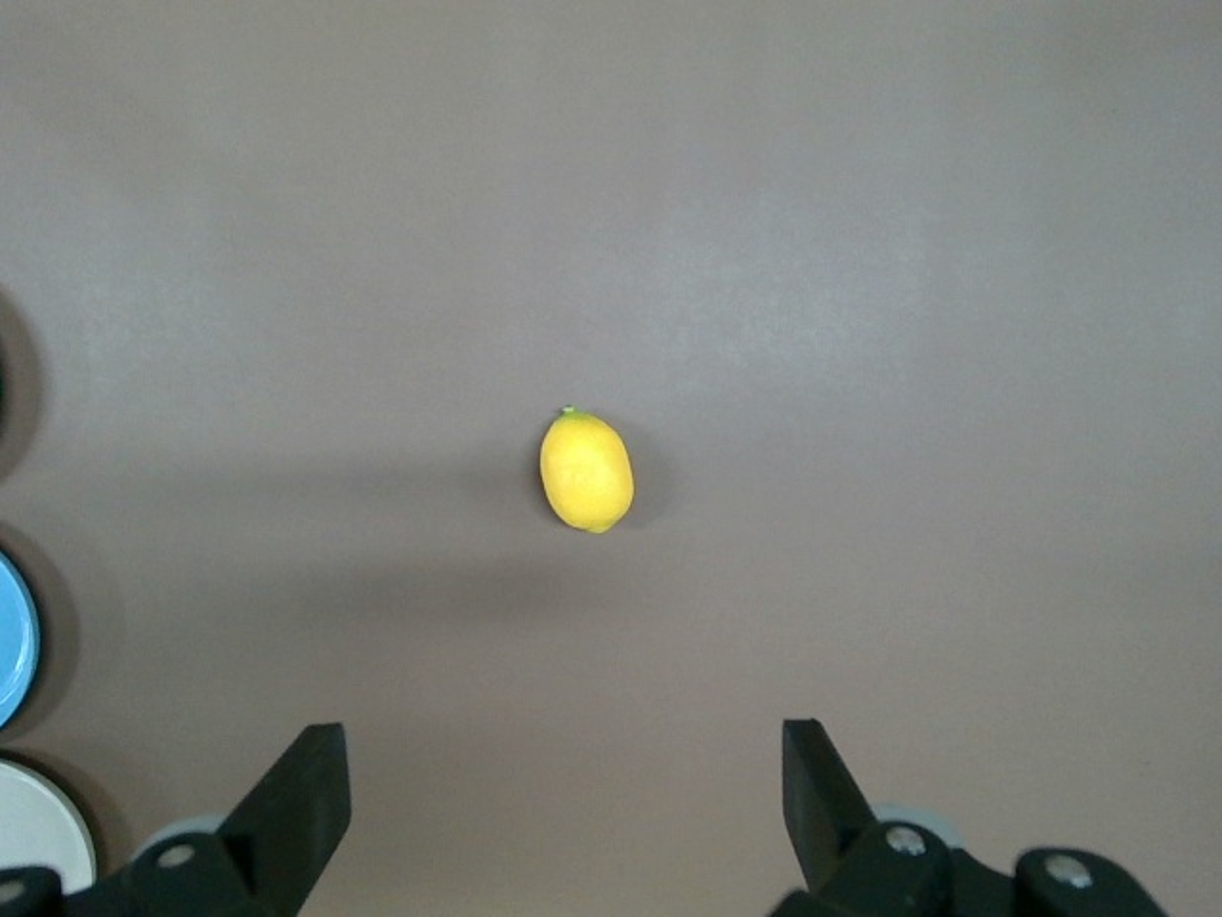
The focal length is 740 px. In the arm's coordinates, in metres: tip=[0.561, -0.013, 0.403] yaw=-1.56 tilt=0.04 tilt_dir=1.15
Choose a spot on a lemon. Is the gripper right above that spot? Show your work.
Lemon: pixel (583, 457)
Where the gripper would land: (613, 496)
Gap right in the image ≈ -0.021 m
Gap up in the image ≈ 0.028 m
Image right, in the arm's axes = (cos(yaw), sin(yaw)) = (cos(-1.56), sin(-1.56)) = (0.011, -1.000)
Image up, in the arm's axes = (-sin(yaw), cos(yaw)) = (1.000, 0.011)
Move = gap right · image right + gap up · image up = -0.021 · (0.011, -1.000) + 0.028 · (1.000, 0.011) = (0.028, 0.021) m
Target = tip + move = (0.561, -0.013) + (0.028, 0.021) = (0.589, 0.008) m
Distance to move = √(0.028² + 0.021²) = 0.035 m
Lined up (within 0.02 m)? 0.035 ≥ 0.02, so no
